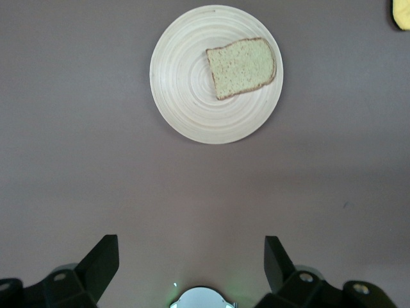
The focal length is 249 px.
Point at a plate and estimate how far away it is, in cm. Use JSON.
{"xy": [185, 83], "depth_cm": 59.5}
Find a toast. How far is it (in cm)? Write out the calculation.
Pixel: (241, 67)
Edge pixels: (212, 75), (274, 57)
Size in pixels = sqrt((274 - 212)**2 + (75 - 57)**2) = 65 px
True size ~ 14.5 cm
Depth = focal length * true size / size in pixels = 249 * 14.5 / 65 = 55.5 cm
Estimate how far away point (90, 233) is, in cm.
70.0
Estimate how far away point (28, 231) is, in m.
0.71
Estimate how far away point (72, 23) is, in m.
0.59
